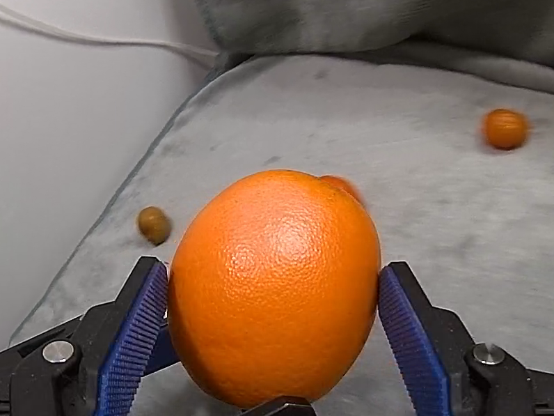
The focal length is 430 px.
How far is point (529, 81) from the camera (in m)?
0.249
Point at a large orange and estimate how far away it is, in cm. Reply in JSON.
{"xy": [274, 267], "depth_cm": 10.5}
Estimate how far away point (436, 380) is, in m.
0.070
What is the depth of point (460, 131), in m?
0.256
